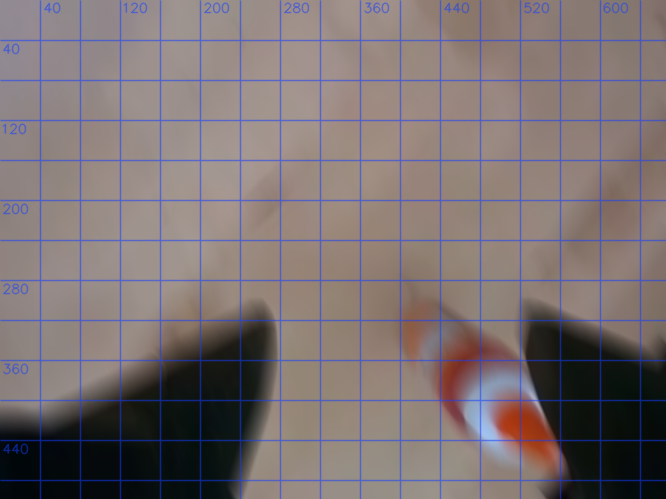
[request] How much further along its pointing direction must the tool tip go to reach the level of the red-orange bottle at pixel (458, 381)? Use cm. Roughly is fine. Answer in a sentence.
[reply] Only counting the approach direction, the red-orange bottle at pixel (458, 381) is forward of the fingertip plane by 5 cm.
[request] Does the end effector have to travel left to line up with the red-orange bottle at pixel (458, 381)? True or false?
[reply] False.
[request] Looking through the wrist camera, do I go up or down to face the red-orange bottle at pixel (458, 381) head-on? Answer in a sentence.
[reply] In the gripper's camera frame, the direction toward the red-orange bottle at pixel (458, 381) is down.
